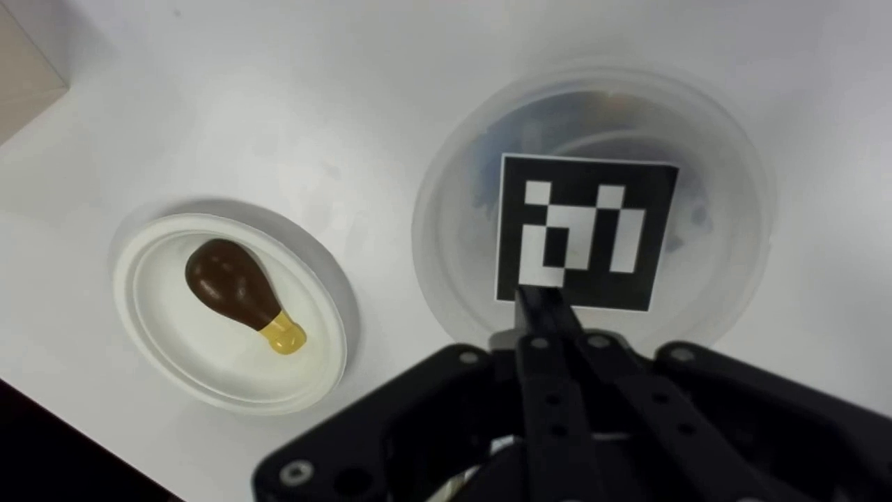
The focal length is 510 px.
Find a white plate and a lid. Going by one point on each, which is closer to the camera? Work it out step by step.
White plate: pixel (205, 349), depth ≈ 34.9 cm
Lid: pixel (617, 116), depth ≈ 16.0 cm
Compare the depths: 16.0 < 34.9
Closer: lid
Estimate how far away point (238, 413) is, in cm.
38.1
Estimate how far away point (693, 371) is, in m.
0.114
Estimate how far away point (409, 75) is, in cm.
24.1
